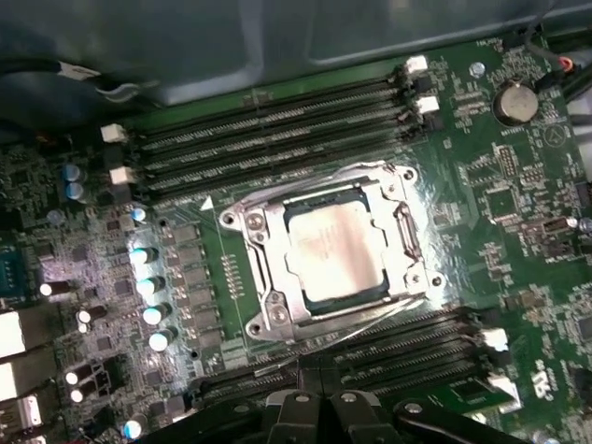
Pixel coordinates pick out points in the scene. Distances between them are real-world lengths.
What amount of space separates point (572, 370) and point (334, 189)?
155mm

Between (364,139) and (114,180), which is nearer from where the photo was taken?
(114,180)

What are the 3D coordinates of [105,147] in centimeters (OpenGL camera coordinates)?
(-9.5, 3.7, -18.3)

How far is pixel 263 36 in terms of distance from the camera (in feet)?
0.50

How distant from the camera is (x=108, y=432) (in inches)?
6.83

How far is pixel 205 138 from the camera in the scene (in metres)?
0.18

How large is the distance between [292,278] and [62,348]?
116mm

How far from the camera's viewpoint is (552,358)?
18.9 centimetres

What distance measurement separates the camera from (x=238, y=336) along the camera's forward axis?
181 millimetres

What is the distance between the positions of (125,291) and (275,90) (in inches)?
4.92

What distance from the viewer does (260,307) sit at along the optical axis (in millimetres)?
182

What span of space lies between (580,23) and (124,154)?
0.26 meters

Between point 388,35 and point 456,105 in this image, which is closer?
point 388,35

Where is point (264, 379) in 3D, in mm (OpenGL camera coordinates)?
(-15, -76, -178)

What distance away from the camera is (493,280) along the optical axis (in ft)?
0.62

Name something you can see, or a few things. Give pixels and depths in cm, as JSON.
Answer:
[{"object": "cpu cover", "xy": [274, 279], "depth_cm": 17.9}]

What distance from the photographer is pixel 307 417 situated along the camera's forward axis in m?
0.10

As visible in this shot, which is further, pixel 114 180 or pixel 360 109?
pixel 360 109
